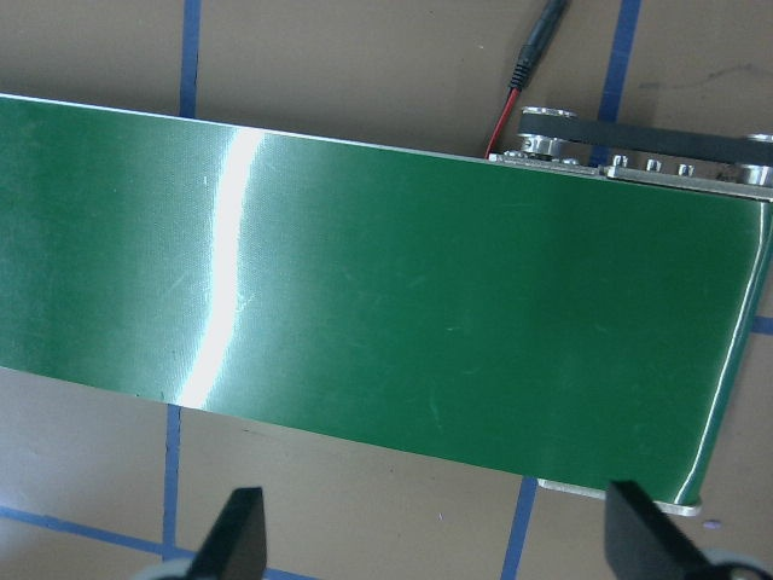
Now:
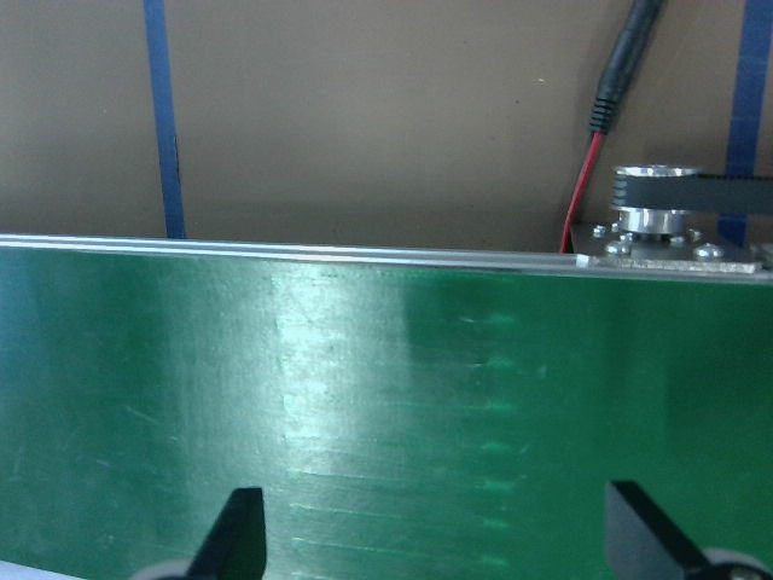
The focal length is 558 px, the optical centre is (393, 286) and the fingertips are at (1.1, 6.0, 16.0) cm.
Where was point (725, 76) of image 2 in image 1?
[602, 62]
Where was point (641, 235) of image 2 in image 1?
[534, 155]
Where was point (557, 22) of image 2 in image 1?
[496, 8]
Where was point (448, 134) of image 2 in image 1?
[412, 78]
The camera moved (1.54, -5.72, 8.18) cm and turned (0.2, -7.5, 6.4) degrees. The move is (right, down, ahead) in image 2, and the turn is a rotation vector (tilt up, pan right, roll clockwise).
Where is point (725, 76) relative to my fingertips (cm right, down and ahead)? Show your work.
Same point in image 1: (602, 62)
Lens distortion: small
Corrected for the turn = (602, 62) rotated by (-0.2, 7.5, -6.4) degrees = (661, 24)
Shift in x = 661 - 725 = -64 px
Pixels from centre = 661 - 393 = 268 px
Depth = (focal length × move right - pixels from centre × move ahead) / shift = (558 × 1.54 - 268 × 8.18) / (-64) = (859.32 - 2192.24) / (-64) = -1332.92 / (-64) = 20.8 cm
Right of the camera = (x - centre x) × depth / focal length = (725 - 393) × 20.8 / 558 = 12.4 cm
Down from the camera = (y - centre y) × depth / focal length = (76 - 286) × 20.8 / 558 = -7.8 cm
Offset = (right, down, depth) - fingertips = (12.4, -7.8, 20.8) - (1.1, 6.0, 16.0) = (11.3, -13.8, 4.8) cm
Between the fingers? no
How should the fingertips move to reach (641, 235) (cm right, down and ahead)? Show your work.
Same point in image 1: (534, 155)
Lens distortion: small
Corrected for the turn = (534, 155) rotated by (-0.2, 7.5, -6.4) degrees = (598, 132)
Shift in y = 132 - 235 = -103 px
Pixels from centre = 132 - 286 = -154 px
Depth = (focal length × move down - pixels from centre × move ahead) / shift = (558 × (-5.72) - (-154) × 8.18) / (-103) = (-3191.76 - (-1259.72)) / (-103) = -1932.04 / (-103) = 18.8 cm
Right of the camera = (x - centre x) × depth / focal length = (641 - 393) × 18.8 / 558 = 8.4 cm
Down from the camera = (y - centre y) × depth / focal length = (235 - 286) × 18.8 / 558 = -1.7 cm
Offset = (right, down, depth) - fingertips = (8.4, -1.7, 18.8) - (1.1, 6.0, 16.0) = (7.3, -7.7, 2.8) cm
Between the fingers? no
